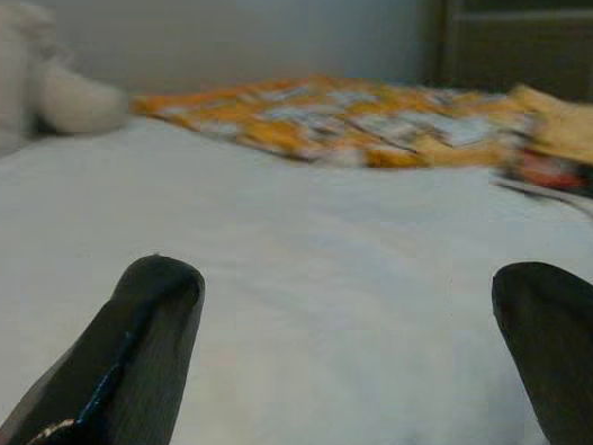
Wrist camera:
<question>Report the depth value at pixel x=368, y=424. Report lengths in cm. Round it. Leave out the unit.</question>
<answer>32</answer>
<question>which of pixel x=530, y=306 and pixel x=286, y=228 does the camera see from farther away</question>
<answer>pixel x=286, y=228</answer>
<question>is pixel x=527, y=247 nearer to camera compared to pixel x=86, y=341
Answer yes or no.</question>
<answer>No</answer>
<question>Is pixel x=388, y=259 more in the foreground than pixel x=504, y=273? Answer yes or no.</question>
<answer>No</answer>
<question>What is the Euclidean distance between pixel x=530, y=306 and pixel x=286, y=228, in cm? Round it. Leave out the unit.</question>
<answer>51</answer>
